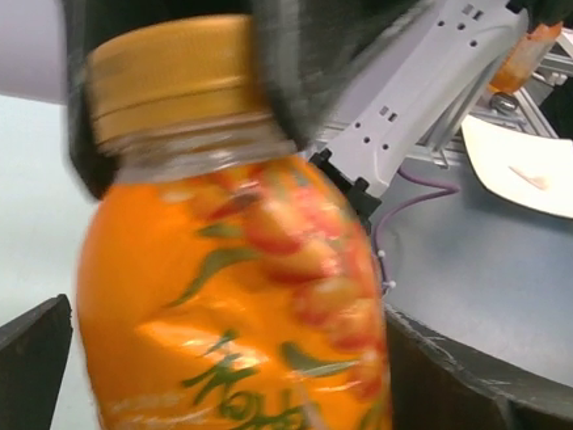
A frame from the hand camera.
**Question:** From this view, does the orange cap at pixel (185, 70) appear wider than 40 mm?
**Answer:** no

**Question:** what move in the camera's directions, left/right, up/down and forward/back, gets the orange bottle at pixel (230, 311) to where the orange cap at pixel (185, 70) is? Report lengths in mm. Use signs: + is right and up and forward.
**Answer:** -8, +43, +0

